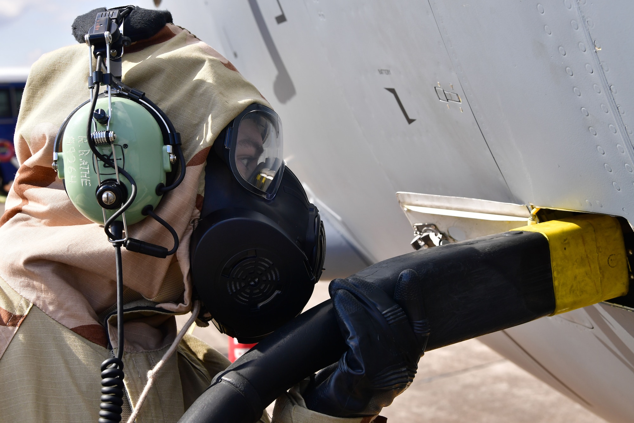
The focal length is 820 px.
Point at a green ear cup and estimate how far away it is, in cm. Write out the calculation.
Pixel: (127, 153)
Edges: (73, 204), (152, 117)
Span in pixels = √((152 - 73)² + (204 - 117)²) = 118 px
Actual span ≈ 12.0 cm
Distance = focal length × actual span / span in pixels = 820 × 12.0 / 118 = 83.4 cm
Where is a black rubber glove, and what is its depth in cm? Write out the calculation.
Pixel: (371, 346)
Edges: (339, 416), (407, 269)
Span in pixels = √((407 - 339)² + (416 - 269)²) = 162 px
Actual span ≈ 14.7 cm
Distance = focal length × actual span / span in pixels = 820 × 14.7 / 162 = 74.4 cm
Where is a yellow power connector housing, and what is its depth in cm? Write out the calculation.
Pixel: (585, 260)
Edges: (571, 218), (599, 301)
Span in pixels = √((599 - 571)² + (301 - 218)²) = 88 px
Actual span ≈ 9.0 cm
Distance = focal length × actual span / span in pixels = 820 × 9.0 / 88 = 83.9 cm
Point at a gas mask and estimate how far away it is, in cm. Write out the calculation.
Pixel: (254, 232)
Edges: (252, 104), (256, 340)
Span in pixels = √((256 - 252)² + (340 - 104)²) = 236 px
Actual span ≈ 25.7 cm
Distance = focal length × actual span / span in pixels = 820 × 25.7 / 236 = 89.3 cm
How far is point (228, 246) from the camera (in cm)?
85.2
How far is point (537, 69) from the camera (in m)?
0.783
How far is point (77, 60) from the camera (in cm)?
93.4
